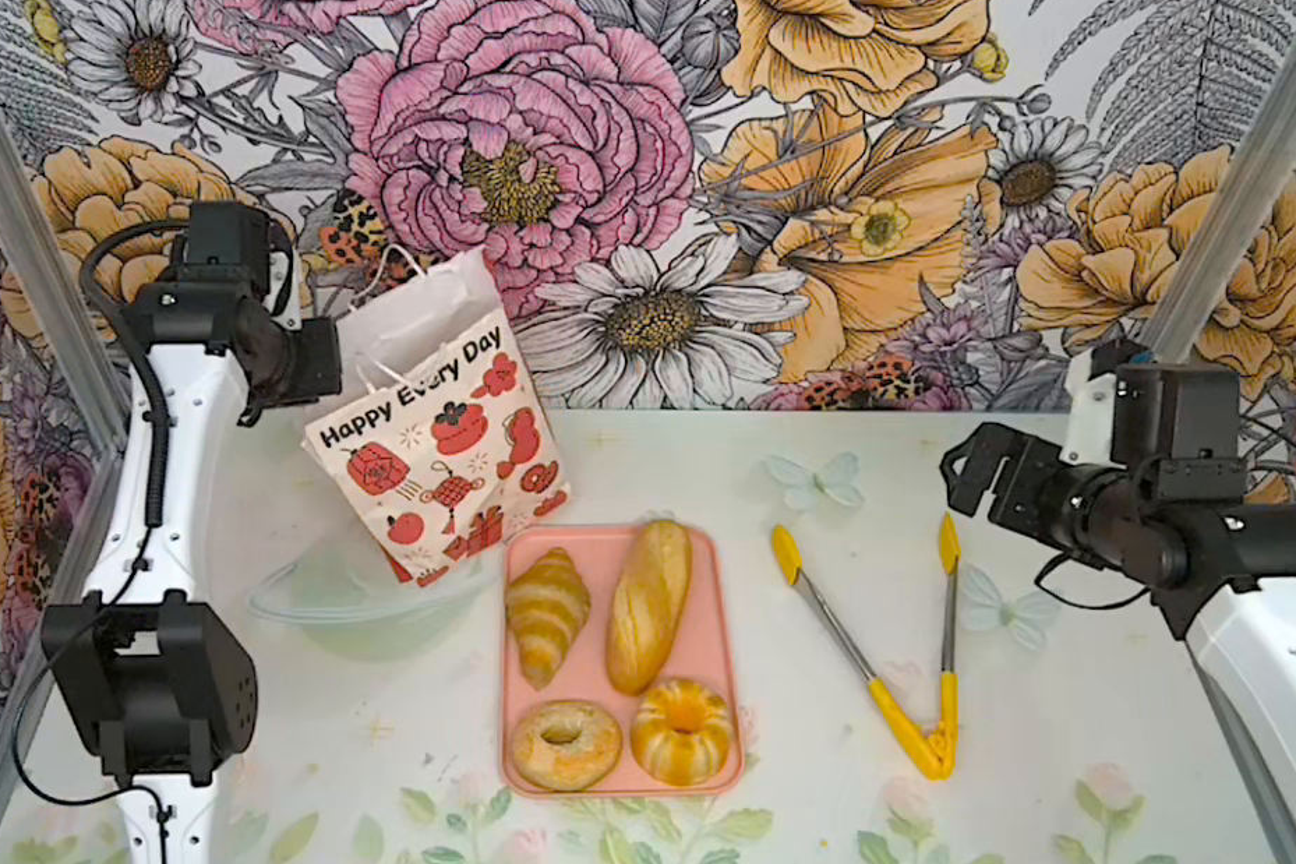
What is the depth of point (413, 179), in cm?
103.6
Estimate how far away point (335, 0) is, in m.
0.91
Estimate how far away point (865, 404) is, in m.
1.28
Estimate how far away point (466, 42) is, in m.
0.94
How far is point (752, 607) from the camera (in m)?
1.06
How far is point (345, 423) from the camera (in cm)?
92.2
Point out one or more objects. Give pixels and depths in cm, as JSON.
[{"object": "yellow steel tongs", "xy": [938, 750], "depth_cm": 94.5}, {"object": "long bread roll", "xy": [654, 575], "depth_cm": 104.3}, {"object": "bundt cake bread", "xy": [682, 730], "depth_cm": 94.4}, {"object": "glazed donut", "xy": [557, 746], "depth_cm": 93.4}]
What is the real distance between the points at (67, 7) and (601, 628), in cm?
72.5
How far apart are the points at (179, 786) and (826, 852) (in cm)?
54.8
